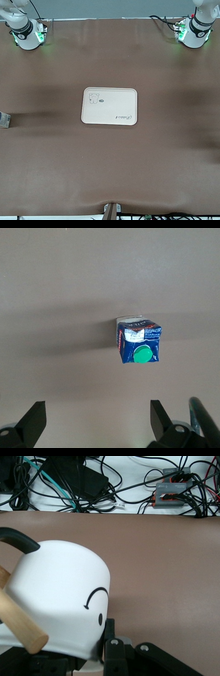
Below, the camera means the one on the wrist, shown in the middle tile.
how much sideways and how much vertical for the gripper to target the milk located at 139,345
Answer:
64mm to the right, then 32mm up.
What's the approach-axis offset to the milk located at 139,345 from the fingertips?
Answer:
Approx. 149mm.
